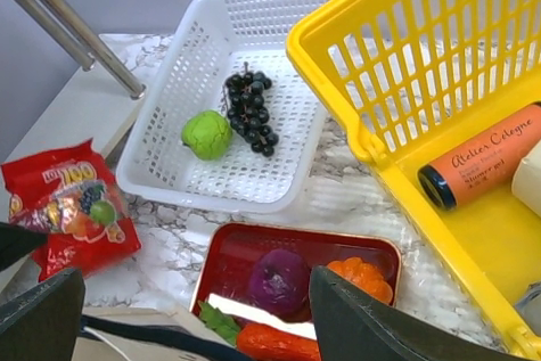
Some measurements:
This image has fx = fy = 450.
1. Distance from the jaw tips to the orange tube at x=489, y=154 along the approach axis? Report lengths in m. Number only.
0.252
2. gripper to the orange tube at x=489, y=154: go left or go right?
right
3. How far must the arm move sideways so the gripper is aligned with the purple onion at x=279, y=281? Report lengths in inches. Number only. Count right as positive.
3.2
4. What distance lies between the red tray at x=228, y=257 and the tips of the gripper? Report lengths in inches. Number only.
17.6
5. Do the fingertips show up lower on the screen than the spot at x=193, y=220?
yes
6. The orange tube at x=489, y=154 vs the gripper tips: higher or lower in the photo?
higher
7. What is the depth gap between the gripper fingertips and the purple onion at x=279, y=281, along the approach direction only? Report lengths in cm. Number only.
18.3
